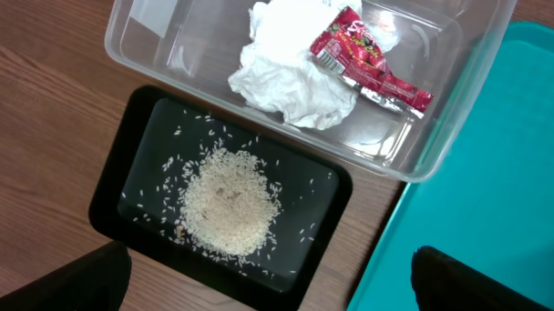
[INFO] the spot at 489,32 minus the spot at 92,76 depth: -147mm.
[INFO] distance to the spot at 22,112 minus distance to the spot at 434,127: 67mm.
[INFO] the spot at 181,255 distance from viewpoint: 378mm.
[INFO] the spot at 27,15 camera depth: 390mm.
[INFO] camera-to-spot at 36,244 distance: 406mm.
